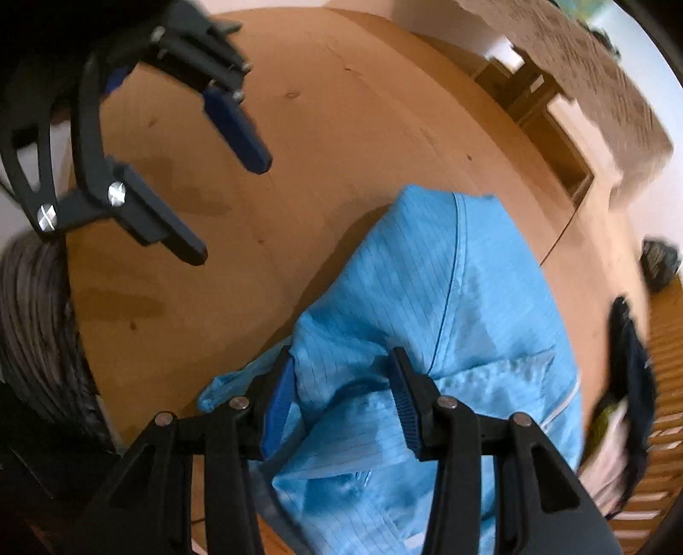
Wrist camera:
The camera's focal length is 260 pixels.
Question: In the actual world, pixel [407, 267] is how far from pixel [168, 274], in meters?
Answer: 0.142 m

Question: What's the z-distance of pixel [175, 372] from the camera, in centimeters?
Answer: 12.2 cm

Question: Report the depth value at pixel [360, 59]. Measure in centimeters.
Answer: 26.8 cm

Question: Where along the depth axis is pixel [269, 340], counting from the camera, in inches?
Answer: 5.6 in

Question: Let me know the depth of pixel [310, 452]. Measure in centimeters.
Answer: 10.4 cm

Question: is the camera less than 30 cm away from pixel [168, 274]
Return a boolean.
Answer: true

